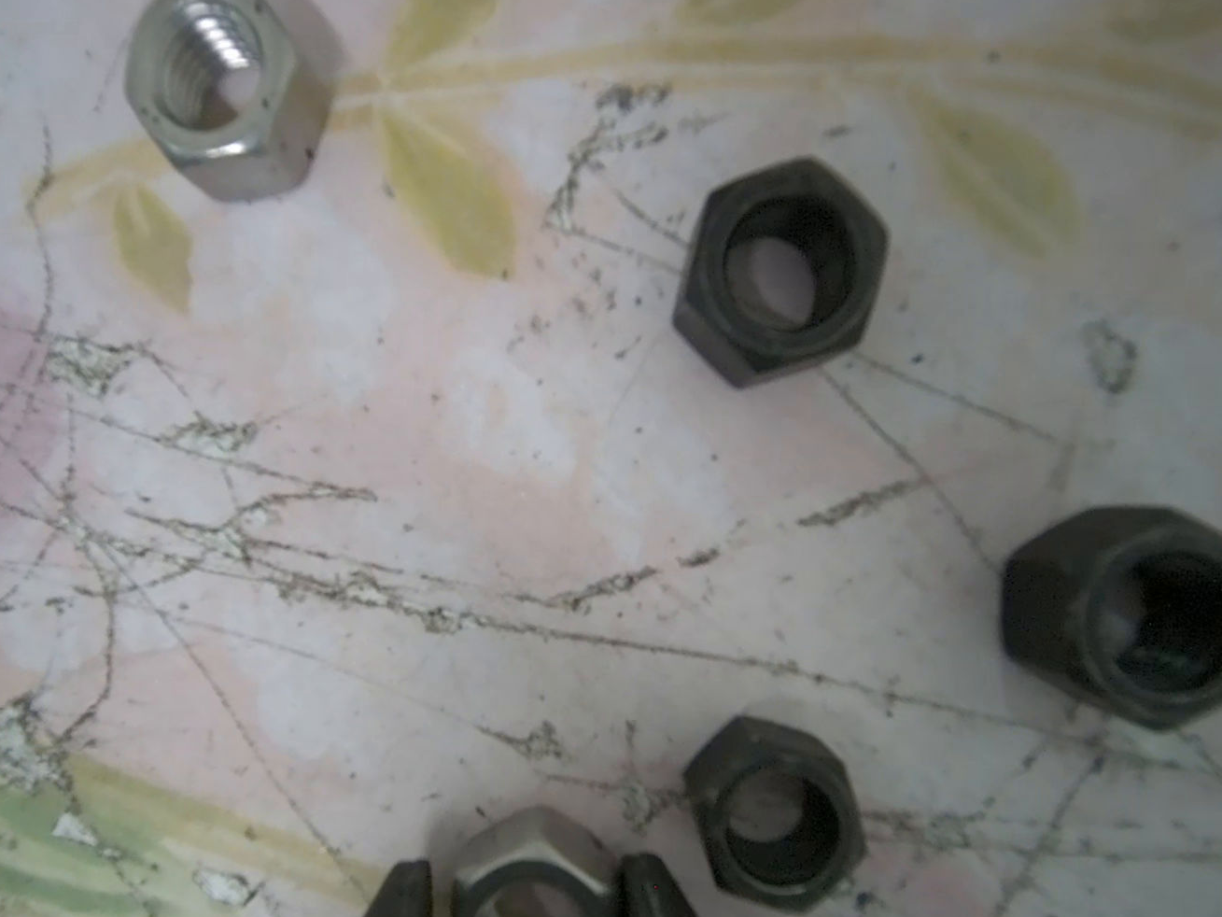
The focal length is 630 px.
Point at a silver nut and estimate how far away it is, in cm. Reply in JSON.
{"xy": [213, 48], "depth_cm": 9.0}
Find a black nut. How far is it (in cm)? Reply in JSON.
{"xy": [1134, 597], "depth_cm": 8.9}
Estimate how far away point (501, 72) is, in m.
0.095
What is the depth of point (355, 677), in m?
0.100
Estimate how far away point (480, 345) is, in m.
0.097
